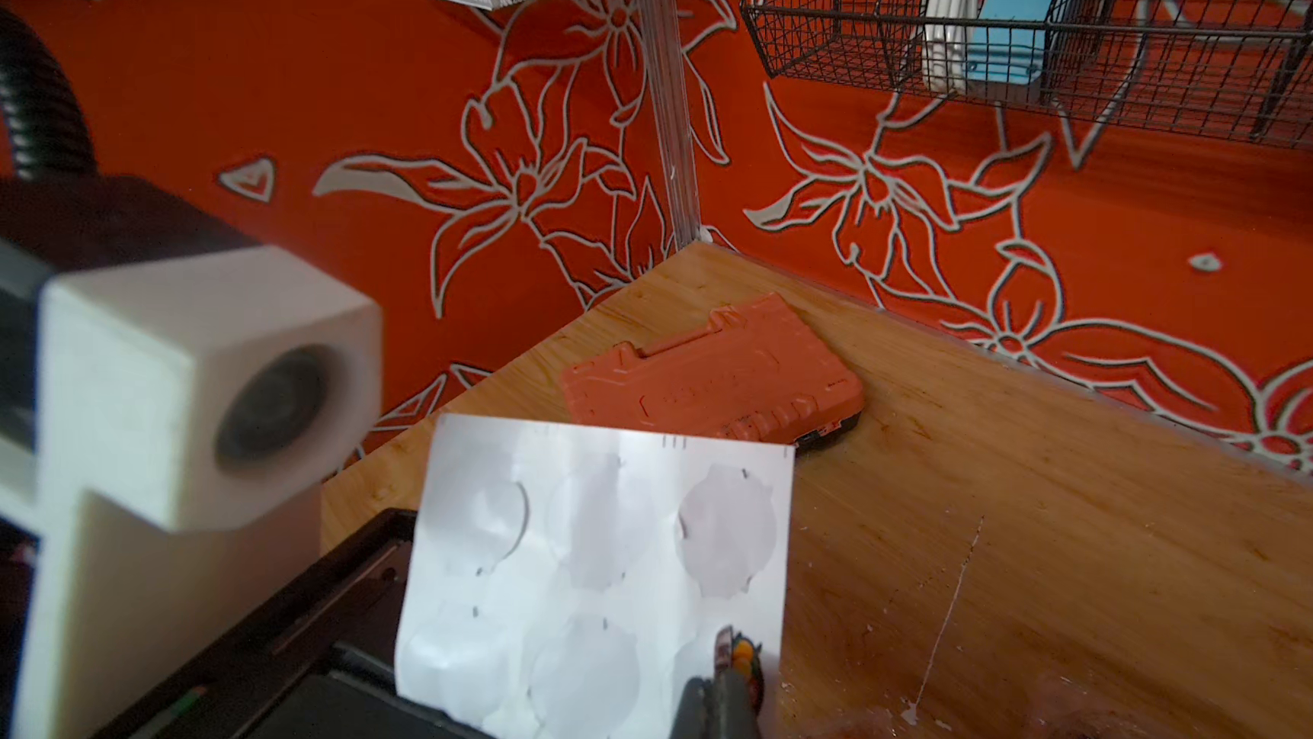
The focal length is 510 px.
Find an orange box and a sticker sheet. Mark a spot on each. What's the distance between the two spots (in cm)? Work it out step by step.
Orange box: at (749, 377), depth: about 51.1 cm
Sticker sheet: at (602, 545), depth: about 9.6 cm
Gap in the image plane: about 7.8 cm
Depth gap = 51.1 - 9.6 = 41.5 cm
Straight-line distance = sqrt(gap in the image plane^2 + depth gap^2) = sqrt(7.8^2 + 41.5^2) = 42.2 cm
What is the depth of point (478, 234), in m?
0.629
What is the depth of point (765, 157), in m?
0.689
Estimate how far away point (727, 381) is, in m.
0.509
